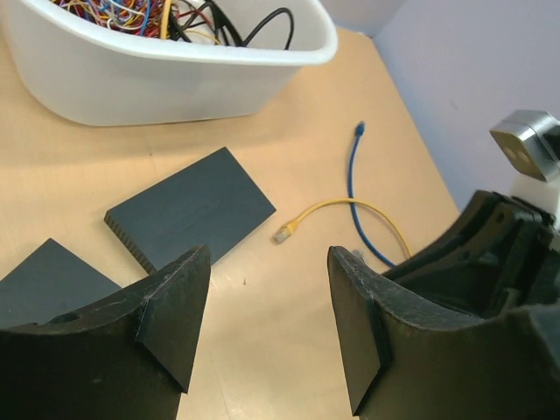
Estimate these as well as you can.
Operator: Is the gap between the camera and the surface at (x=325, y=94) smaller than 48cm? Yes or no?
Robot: No.
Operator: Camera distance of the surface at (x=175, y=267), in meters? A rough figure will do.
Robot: 0.12m.
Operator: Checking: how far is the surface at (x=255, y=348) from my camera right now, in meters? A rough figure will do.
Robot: 0.35m.
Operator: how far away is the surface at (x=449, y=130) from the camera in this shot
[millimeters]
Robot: 730mm.
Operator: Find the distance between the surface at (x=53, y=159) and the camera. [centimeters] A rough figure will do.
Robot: 32cm.
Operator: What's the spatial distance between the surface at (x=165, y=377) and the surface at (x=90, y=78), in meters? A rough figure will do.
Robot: 0.27m.
